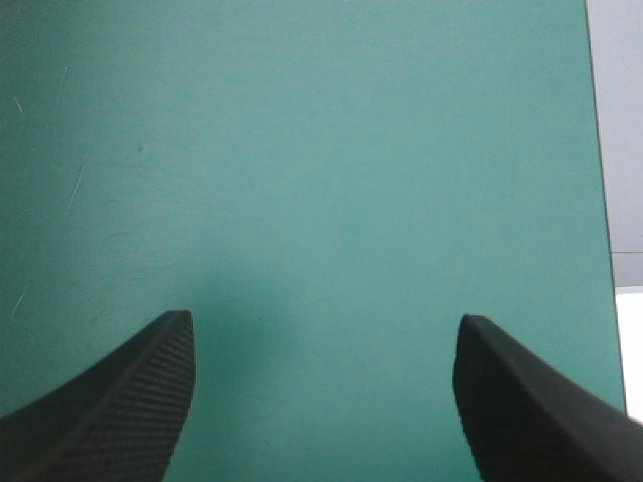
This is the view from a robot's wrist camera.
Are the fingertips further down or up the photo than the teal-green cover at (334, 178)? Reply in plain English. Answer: In the photo, the fingertips appear further down.
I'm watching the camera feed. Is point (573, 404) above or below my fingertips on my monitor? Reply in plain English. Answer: Point (573, 404) appears below the fingertips in the shot.
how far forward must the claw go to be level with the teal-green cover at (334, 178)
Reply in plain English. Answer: The axial distance from the jaws to the teal-green cover is 22.8 centimetres.
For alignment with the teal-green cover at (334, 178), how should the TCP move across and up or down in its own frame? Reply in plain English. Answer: Aligning the claw with the teal-green cover at (334, 178) in the gripper's frame takes 0.8 centimetres right and 2.2 centimetres down.
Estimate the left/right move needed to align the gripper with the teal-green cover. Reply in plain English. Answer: Measured sideways from the fingers, the position of the teal-green cover is 0.8 centimetres right.
